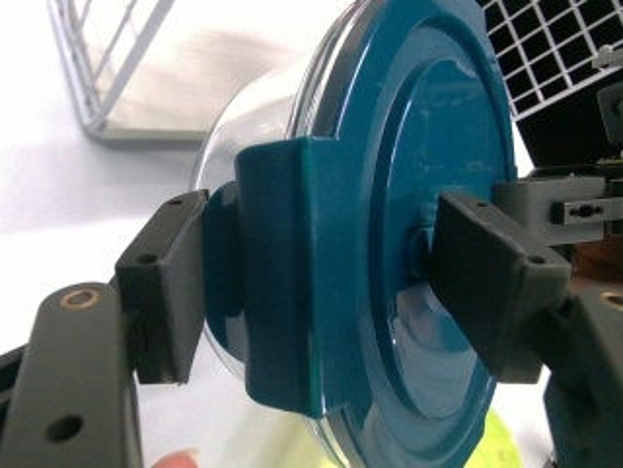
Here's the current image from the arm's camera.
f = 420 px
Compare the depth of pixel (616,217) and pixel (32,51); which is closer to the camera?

pixel (616,217)

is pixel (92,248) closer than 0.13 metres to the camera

no

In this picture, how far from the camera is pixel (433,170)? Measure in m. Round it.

0.13 metres

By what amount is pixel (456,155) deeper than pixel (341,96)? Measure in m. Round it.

0.06 metres

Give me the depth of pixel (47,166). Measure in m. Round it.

0.18 metres

